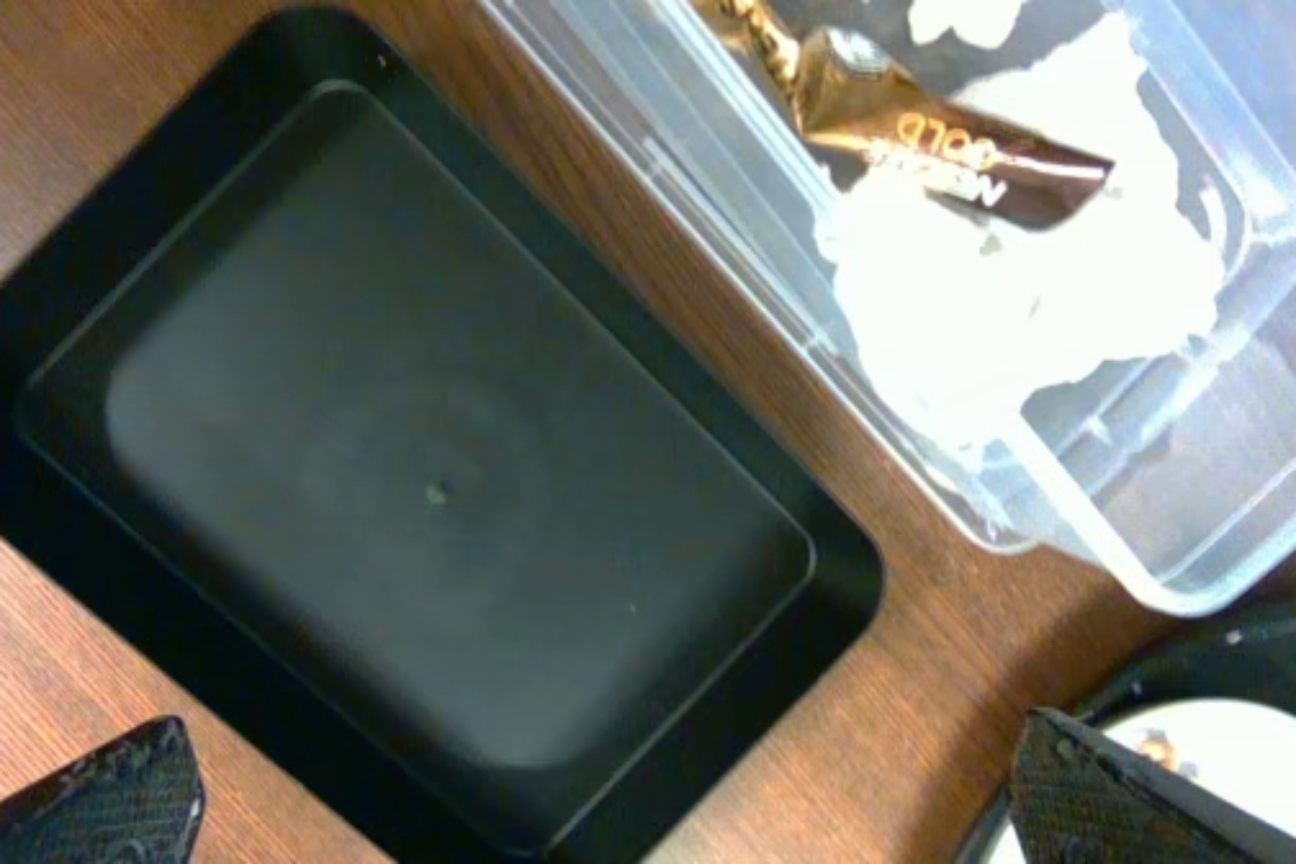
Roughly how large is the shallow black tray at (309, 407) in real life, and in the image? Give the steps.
Physical size ≈ 27.5 cm
Edge pixels: (94, 195), (701, 795)
Apparent size = sqrt((701 - 94)^2 + (795 - 195)^2) = 853 px
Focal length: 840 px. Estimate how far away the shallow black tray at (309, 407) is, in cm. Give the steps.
Depth = focal length * physical size / apparent size = 840 * 27.5 / 853 = 27.1 cm
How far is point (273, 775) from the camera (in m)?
0.30
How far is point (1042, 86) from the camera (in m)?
0.30
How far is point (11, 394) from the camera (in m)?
0.28
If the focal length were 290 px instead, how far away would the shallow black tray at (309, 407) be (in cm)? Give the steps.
Depth = focal length * physical size / apparent size = 290 * 27.5 / 853 = 9.3 cm
